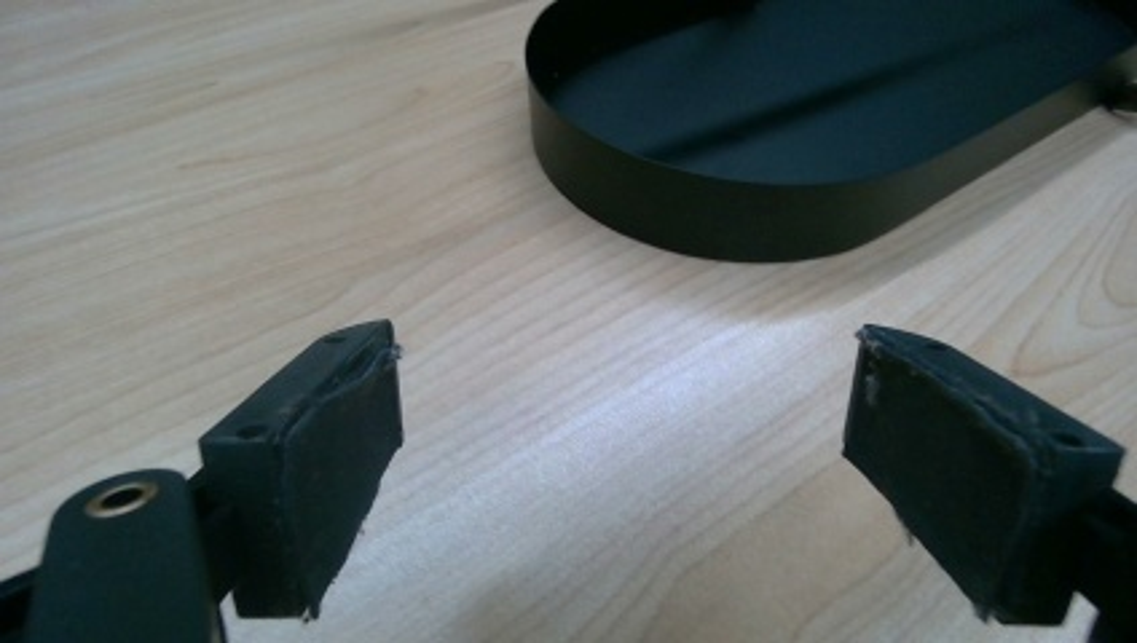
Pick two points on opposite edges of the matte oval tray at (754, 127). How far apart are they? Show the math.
Actual size ≈ 18.6 cm
Edges: (534, 129), (1052, 129)
Size in the image = 1052 - 534 = 518 px
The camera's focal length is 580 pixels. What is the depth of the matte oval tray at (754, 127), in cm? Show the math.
Distance = focal length · actual size / size in the image = 580 · 18.6 / 518 = 20.8 cm
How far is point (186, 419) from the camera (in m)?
0.148
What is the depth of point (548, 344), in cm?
16.2
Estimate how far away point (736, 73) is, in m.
0.243
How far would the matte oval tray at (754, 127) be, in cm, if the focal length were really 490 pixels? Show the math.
Distance = focal length · actual size / size in the image = 490 · 18.6 / 518 = 17.6 cm
